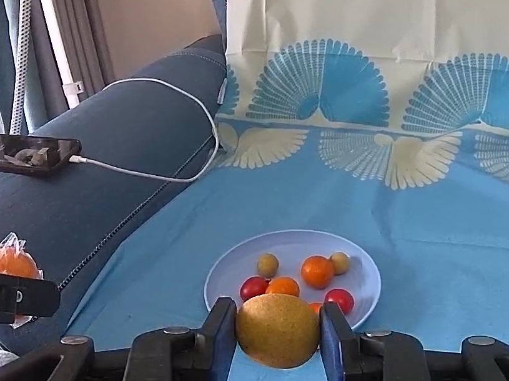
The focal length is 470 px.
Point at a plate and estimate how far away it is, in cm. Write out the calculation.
Position in the image: (291, 246)
Edge pixels: (214, 264), (380, 284)
Span in the image = √((380 − 214)² + (284 − 264)²) = 167 px
Actual span ≈ 19.2 cm
Depth = focal length × actual span ÷ span in the image = 470 × 19.2 ÷ 167 = 54.0 cm
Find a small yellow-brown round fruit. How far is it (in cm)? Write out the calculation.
Position in the image: (275, 325)
Edge pixels: (277, 294), (277, 368)
Span in the image = 368 − 294 = 74 px
Actual span ≈ 2.0 cm
Depth = focal length × actual span ÷ span in the image = 470 × 2.0 ÷ 74 = 12.7 cm
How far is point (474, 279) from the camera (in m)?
0.505
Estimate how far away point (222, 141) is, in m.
0.842
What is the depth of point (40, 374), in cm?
7.8
